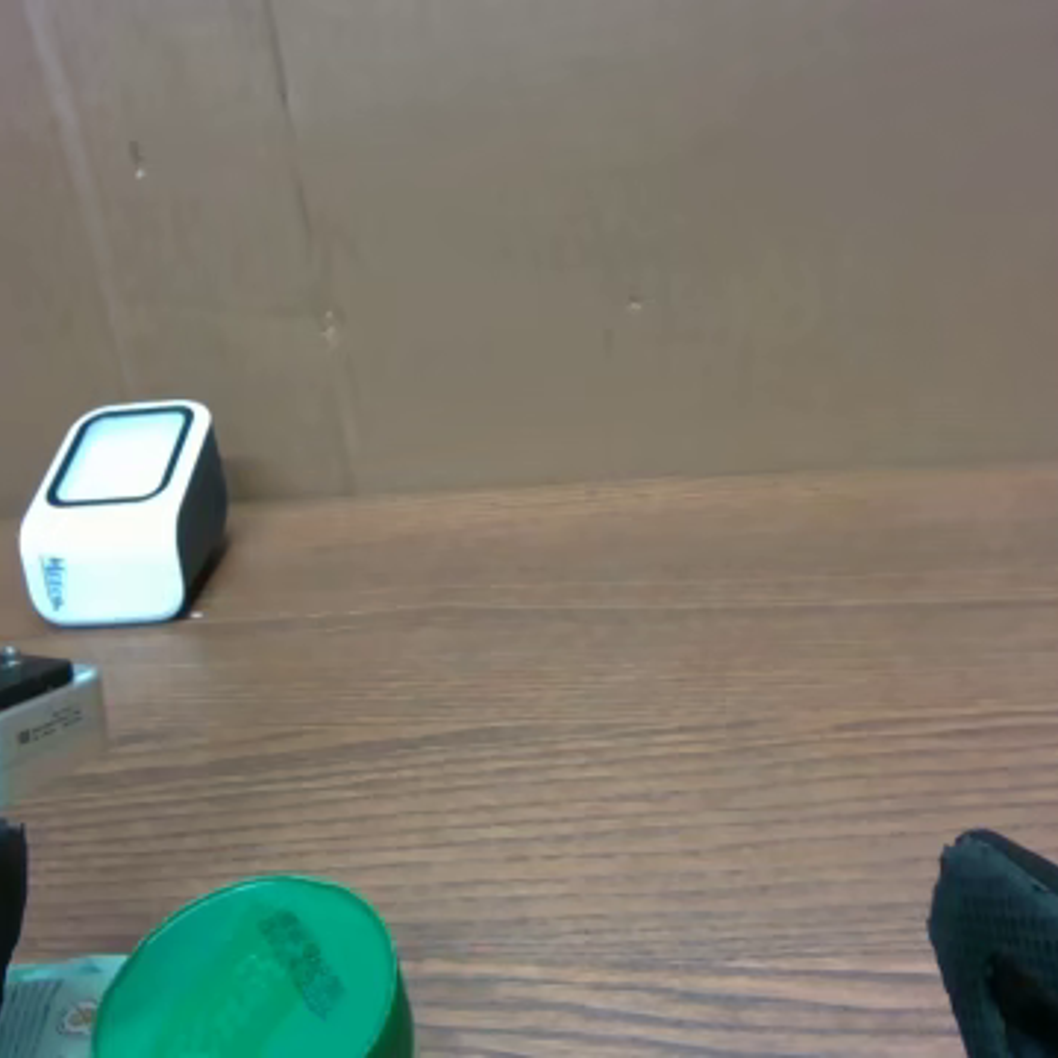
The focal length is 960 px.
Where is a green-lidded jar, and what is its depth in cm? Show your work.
Pixel: (260, 980)
Edge pixels: (124, 966), (398, 966)
Size in the image = 398 - 124 = 274 px
Real size ≈ 6.2 cm
Depth = focal length * real size / size in the image = 960 * 6.2 / 274 = 21.7 cm
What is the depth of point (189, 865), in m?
0.352
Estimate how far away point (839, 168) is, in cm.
53.2
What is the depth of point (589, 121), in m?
0.538
